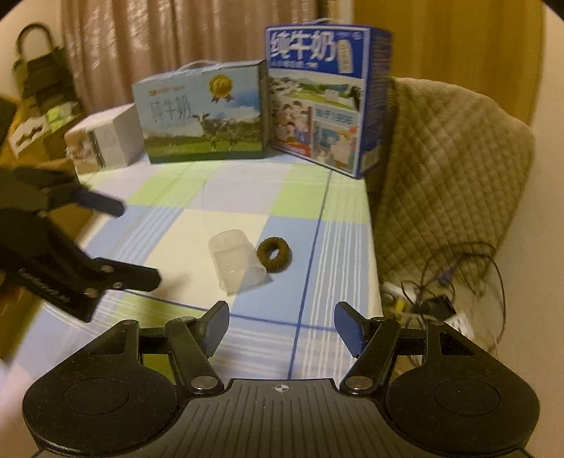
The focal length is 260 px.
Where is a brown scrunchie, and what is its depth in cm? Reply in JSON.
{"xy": [279, 263], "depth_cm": 31.8}
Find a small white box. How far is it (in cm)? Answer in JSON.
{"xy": [108, 138], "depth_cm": 49.5}
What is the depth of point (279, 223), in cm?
38.7
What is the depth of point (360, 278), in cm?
30.9
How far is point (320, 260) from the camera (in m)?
0.332
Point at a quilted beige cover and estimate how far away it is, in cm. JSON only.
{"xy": [459, 159], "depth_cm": 47.4}
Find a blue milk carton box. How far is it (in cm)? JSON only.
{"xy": [328, 73], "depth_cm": 37.3}
